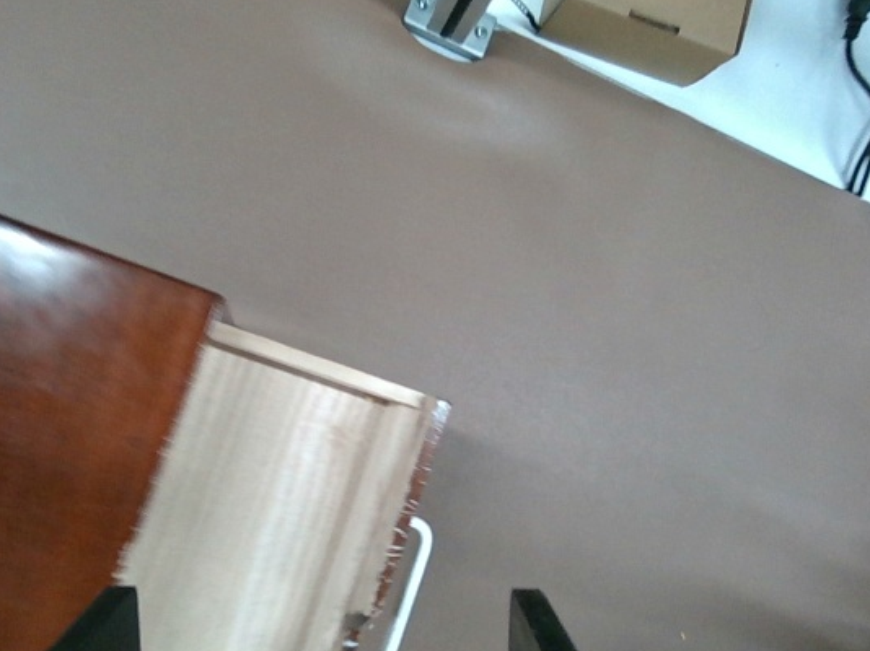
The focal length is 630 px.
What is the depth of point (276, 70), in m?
0.55
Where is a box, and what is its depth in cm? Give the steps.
Location: (668, 33)
Edges: (541, 35), (742, 35)
Size in the image = 742 − 541 = 201 px
True size ≈ 17.5 cm
Depth = focal length × true size / size in the image = 630 × 17.5 / 201 = 54.9 cm
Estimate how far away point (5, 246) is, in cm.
32.1
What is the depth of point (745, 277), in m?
0.64
